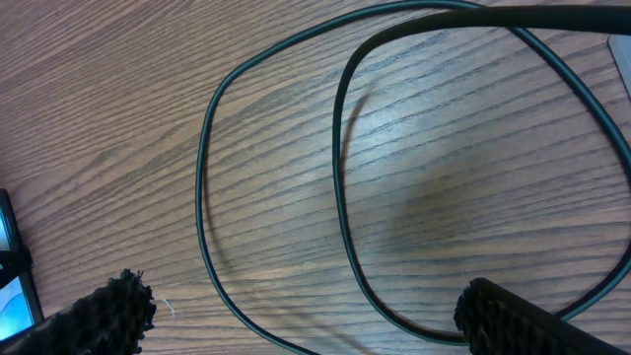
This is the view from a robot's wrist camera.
Along the camera's viewing axis, the surface at (364, 230) is 8.1 inches out.
The picture puts the surface at (552, 236) at a depth of 6.9 inches.
The Euclidean distance from the surface at (51, 265) to the surface at (311, 330) measures 9.9 inches.
